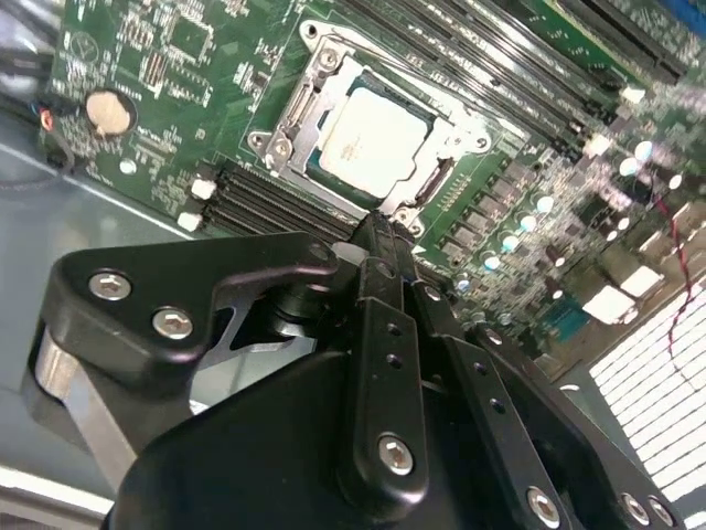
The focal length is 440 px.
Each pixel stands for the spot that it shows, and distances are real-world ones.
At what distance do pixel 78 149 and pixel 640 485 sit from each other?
25.7 centimetres

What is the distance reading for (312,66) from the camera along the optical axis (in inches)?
7.55

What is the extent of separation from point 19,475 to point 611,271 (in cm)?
25.7

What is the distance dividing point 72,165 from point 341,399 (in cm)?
20.3

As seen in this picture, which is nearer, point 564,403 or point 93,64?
point 564,403

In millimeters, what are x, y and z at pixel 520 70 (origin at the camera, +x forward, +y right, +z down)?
(192, 75, -85)

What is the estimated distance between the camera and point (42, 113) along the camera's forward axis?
19.1 centimetres

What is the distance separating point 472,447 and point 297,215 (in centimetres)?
17.6

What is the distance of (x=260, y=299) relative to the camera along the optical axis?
10.8 centimetres

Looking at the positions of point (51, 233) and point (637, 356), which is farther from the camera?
point (637, 356)

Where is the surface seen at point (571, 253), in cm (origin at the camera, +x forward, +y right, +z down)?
(23.9, 12.1, -0.5)

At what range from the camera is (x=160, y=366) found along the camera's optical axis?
0.212 feet

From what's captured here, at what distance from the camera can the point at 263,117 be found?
0.684ft

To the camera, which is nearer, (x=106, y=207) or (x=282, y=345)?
(x=282, y=345)

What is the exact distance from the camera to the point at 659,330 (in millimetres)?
212

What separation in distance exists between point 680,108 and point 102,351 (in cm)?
24.9

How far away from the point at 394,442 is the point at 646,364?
20.1 cm

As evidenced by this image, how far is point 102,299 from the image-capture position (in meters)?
0.067

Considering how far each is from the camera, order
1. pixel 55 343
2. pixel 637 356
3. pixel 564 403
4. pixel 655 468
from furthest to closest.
pixel 637 356, pixel 655 468, pixel 564 403, pixel 55 343

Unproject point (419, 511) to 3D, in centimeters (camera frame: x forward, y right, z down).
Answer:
(6.3, 1.0, 3.6)

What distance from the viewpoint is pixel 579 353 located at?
9.72 inches

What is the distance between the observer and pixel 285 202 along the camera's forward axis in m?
0.228

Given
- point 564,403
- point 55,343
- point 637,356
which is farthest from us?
point 637,356
